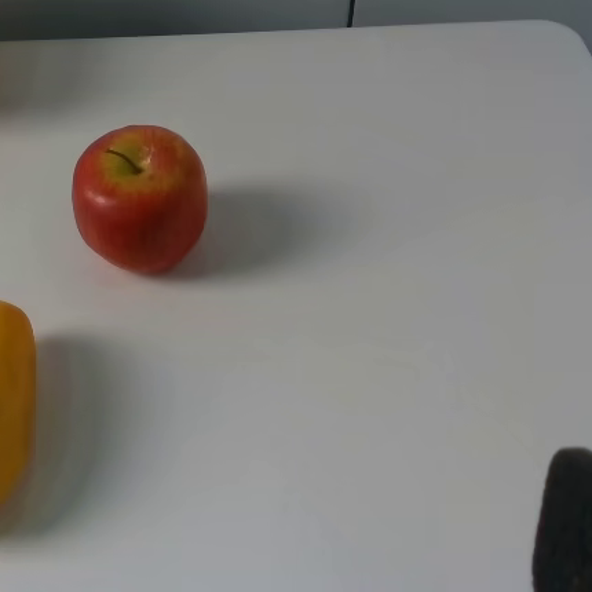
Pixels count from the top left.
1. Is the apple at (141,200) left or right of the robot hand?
left
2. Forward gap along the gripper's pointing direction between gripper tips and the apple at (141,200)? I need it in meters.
0.329
